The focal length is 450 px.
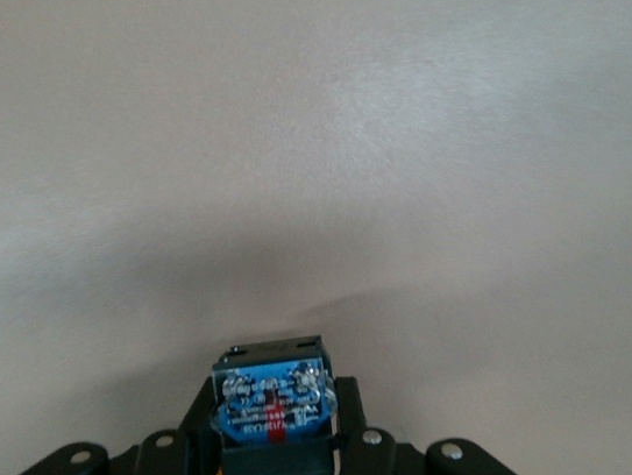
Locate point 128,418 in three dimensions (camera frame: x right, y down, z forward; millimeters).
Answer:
(-82, 79, 195)

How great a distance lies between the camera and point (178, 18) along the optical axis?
174mm

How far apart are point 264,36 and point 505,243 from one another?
12.7cm

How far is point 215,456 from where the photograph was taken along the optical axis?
0.136 metres

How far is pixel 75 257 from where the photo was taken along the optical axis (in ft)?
0.611

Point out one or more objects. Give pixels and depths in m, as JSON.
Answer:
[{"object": "button", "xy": [272, 403], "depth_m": 0.122}]

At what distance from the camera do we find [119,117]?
17.9cm

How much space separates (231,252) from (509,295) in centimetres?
11.6

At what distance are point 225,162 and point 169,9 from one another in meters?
0.063

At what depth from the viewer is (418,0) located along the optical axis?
173 millimetres

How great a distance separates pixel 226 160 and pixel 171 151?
0.022 m

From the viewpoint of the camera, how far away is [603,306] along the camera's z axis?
0.187 m

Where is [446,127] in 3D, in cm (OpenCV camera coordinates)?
(5.2, -4.4, 17.9)

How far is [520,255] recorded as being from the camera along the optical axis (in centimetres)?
18.5

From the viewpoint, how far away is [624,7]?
17.3cm
